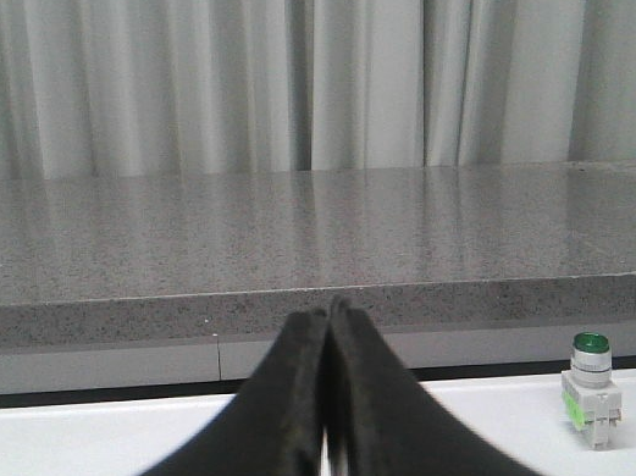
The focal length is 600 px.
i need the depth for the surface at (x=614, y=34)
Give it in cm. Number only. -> 114.9
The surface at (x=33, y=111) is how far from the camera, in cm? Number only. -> 110.7
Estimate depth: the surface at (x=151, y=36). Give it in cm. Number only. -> 108.1
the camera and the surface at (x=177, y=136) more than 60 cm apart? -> yes
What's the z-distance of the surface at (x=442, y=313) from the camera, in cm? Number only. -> 53.3
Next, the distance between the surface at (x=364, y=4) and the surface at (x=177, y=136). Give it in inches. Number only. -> 16.8
